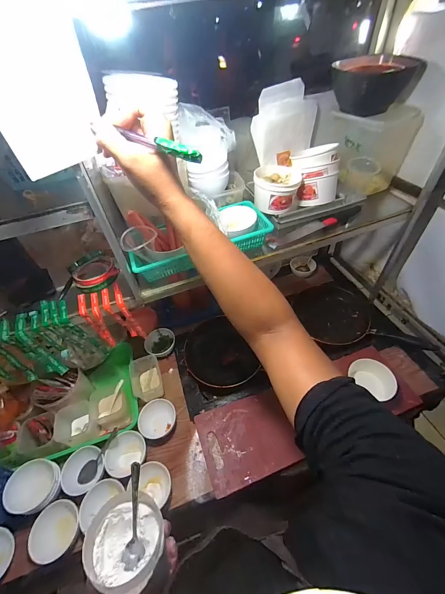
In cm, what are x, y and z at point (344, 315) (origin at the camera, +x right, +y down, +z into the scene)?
(41.0, 6.2, 86.1)

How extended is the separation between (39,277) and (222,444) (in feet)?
1.81

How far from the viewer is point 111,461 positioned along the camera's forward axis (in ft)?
1.98

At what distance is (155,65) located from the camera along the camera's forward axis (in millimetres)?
763

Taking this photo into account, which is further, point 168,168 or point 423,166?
point 423,166

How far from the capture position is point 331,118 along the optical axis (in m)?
0.66

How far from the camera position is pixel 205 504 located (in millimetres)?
546

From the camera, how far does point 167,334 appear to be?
832 mm

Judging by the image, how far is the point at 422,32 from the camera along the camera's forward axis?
0.53 metres

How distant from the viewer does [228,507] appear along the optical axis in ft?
1.74

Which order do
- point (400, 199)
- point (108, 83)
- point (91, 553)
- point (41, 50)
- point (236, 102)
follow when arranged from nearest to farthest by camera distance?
point (41, 50)
point (91, 553)
point (108, 83)
point (400, 199)
point (236, 102)

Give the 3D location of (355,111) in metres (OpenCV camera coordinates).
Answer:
(0.302, -0.422, 0.586)

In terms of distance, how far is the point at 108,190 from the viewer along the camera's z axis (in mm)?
527

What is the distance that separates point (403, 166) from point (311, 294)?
44.9cm

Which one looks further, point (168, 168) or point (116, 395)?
point (116, 395)

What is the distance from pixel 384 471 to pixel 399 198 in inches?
27.26

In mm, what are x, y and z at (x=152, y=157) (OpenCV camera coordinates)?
(-84, -166, 307)

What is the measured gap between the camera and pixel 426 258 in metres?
0.66

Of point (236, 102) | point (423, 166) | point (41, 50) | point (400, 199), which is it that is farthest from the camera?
point (236, 102)

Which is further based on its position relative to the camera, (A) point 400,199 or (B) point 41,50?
(A) point 400,199

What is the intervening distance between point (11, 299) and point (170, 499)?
529 mm

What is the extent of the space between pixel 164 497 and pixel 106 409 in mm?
254

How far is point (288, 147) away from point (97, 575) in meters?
0.91
